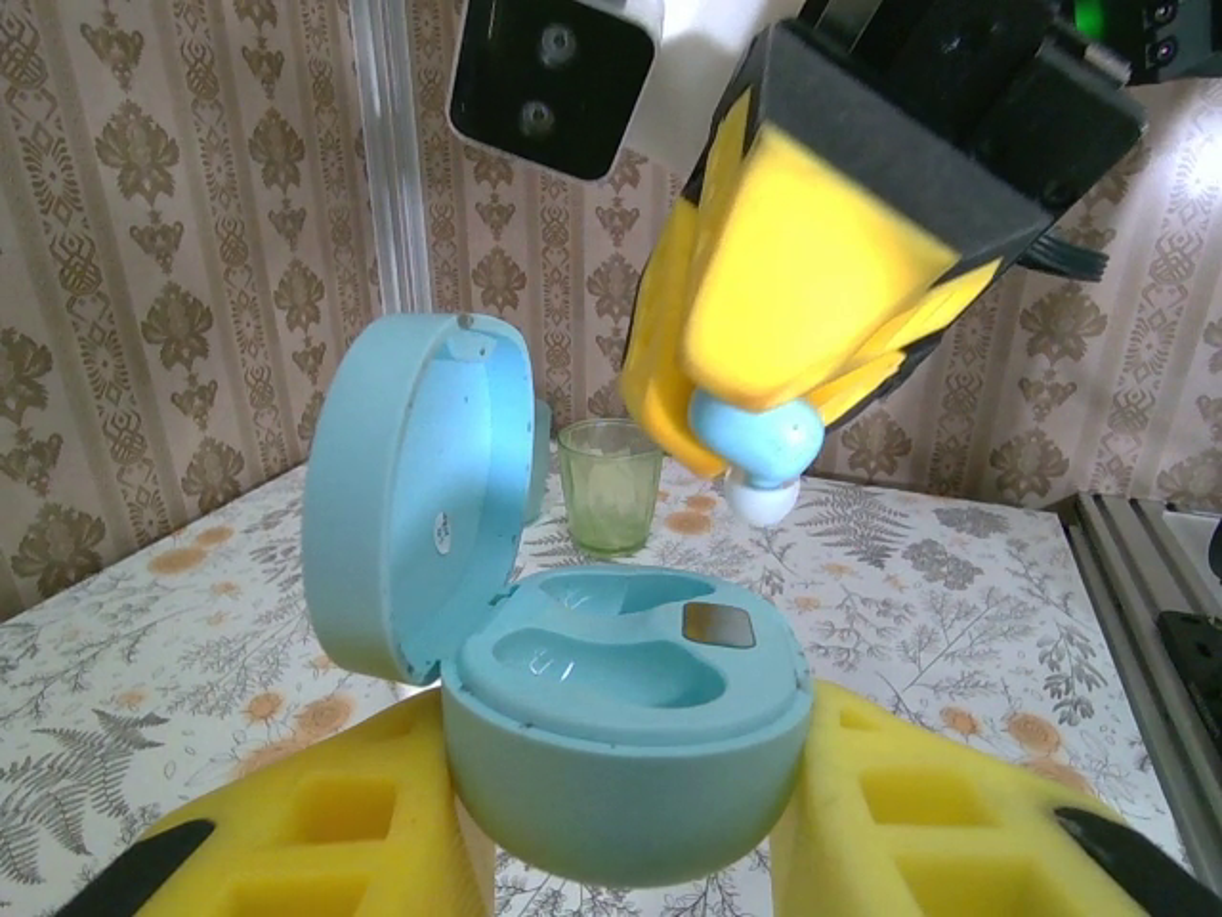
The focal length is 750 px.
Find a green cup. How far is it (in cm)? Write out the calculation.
Position in the image: (608, 457)
Endpoints: (564, 487), (657, 487)
Span in pixels = 657 - 564 = 93 px
Physical span ≈ 7.2 cm
Depth = focal length × physical span / span in pixels = 750 × 7.2 / 93 = 58.1 cm
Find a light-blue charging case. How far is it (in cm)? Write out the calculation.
Position in the image: (625, 705)
Endpoints: (328, 396), (749, 848)
Span in pixels = √((749 - 328)² + (848 - 396)²) = 618 px
Physical span ≈ 6.4 cm
Depth = focal length × physical span / span in pixels = 750 × 6.4 / 618 = 7.8 cm
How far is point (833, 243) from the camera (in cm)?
10.3
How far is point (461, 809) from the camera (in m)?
0.078
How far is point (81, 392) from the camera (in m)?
0.549
